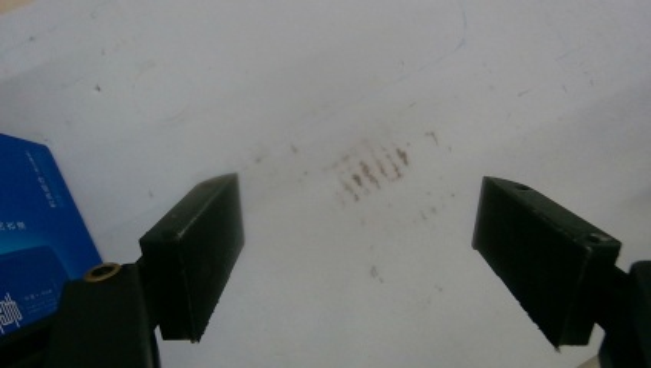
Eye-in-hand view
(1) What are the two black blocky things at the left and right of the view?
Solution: The gripper's jaws
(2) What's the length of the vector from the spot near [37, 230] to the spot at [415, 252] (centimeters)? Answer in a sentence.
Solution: The actual distance between the spot near [37, 230] and the spot at [415, 252] is close to 28 centimetres.
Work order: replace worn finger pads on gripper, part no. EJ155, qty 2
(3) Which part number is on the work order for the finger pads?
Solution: EJ155
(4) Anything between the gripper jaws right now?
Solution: No, they're open and empty
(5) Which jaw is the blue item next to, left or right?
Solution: The left jaw
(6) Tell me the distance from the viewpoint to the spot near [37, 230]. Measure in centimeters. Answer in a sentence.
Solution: The depth of the spot near [37, 230] is 22 centimetres.
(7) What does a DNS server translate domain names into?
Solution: IP addresses
